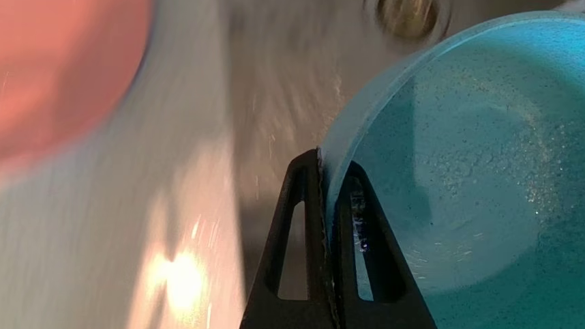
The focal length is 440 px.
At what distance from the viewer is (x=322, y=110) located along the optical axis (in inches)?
20.96

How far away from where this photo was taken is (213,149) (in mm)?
319

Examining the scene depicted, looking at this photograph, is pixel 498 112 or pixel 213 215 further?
pixel 213 215

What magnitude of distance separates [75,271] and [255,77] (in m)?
0.29

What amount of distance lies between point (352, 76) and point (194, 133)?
277 mm

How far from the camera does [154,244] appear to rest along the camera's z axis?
31.2 centimetres

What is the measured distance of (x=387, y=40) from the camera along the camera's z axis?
546 mm

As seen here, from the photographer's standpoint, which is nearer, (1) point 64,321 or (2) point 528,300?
(2) point 528,300

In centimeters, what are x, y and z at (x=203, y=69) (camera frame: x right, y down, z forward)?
(-6.0, -6.5, 30.3)

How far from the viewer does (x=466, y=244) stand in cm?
19.8

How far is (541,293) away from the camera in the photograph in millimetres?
193

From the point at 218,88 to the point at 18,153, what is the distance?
0.429ft

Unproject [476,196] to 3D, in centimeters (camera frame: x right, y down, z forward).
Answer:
(8.0, 1.4, 19.5)

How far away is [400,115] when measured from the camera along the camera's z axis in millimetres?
179

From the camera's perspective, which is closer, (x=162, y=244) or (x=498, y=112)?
(x=498, y=112)

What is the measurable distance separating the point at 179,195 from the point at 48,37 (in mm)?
128

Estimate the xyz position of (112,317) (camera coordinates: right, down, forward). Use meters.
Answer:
(-0.128, 0.108, 0.307)

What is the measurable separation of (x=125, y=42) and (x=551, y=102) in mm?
230

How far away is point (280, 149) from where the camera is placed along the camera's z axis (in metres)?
0.52

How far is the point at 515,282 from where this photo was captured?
19.9 centimetres

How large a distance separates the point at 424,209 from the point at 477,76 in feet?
0.19
